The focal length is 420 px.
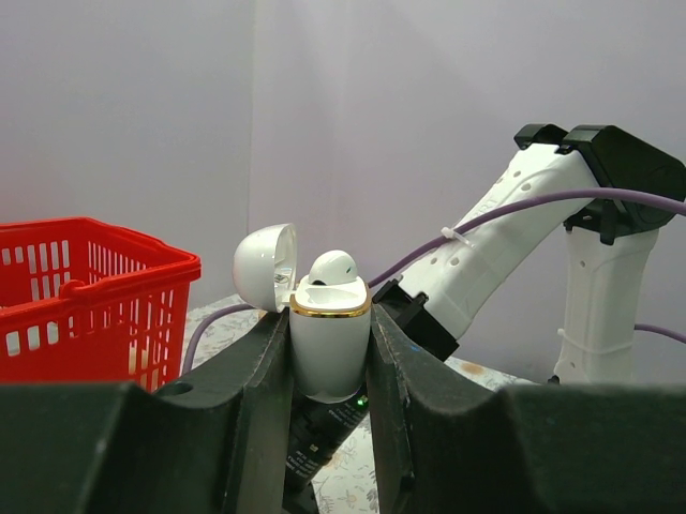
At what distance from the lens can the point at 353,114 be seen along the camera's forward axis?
862 mm

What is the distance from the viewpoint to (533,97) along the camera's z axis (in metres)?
0.696

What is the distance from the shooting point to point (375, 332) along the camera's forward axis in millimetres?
113

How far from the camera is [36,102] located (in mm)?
617

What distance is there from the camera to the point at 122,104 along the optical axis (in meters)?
0.726

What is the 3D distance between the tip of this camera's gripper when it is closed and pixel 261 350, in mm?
53

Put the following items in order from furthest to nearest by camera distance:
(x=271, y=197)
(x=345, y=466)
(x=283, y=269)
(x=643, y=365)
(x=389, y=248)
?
(x=271, y=197) → (x=389, y=248) → (x=643, y=365) → (x=345, y=466) → (x=283, y=269)

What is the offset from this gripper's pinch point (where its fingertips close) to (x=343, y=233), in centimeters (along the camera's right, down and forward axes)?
(2.1, -7.8, 78.5)

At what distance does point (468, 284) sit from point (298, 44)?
2.445ft

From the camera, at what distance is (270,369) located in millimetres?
92

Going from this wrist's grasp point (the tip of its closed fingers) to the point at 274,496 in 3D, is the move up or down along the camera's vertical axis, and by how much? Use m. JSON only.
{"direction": "down", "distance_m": 0.039}

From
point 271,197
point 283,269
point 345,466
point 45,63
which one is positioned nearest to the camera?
point 283,269

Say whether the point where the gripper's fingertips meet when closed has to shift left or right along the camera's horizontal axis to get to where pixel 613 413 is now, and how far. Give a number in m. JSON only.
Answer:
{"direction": "right", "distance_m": 0.023}

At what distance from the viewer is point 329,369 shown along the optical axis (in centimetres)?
11.3

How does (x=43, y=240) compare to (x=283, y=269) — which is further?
(x=43, y=240)

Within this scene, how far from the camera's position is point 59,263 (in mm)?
644

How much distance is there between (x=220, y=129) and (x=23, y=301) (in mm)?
512

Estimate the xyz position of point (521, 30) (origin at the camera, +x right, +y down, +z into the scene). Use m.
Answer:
(0.307, -0.379, 0.683)

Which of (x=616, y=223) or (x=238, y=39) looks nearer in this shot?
(x=616, y=223)

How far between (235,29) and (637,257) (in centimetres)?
85.9

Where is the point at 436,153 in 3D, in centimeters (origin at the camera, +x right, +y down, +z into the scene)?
(19.4, -20.3, 79.5)

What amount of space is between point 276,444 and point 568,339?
1.446ft

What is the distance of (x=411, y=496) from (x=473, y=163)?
2.519 ft

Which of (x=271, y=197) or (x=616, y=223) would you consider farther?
(x=271, y=197)

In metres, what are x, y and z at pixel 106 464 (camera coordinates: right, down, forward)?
(-0.019, 0.017, 0.035)

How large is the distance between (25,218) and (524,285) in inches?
33.02

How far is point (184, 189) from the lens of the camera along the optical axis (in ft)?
2.884
